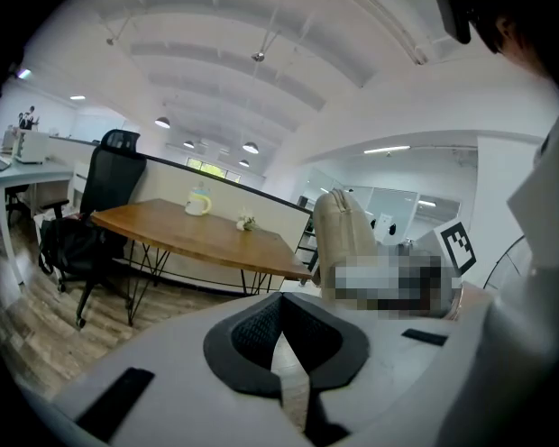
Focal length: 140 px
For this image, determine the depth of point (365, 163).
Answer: 330.1 cm.
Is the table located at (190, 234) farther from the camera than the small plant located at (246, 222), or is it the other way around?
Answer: The small plant.
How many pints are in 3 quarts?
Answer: 6 pints
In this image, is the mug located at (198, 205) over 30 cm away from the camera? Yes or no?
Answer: Yes.
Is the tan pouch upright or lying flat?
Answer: upright
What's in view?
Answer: table, office chair, mug, small plant, tan pouch, black bag, ceiling lights
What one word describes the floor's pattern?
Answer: wood-grain
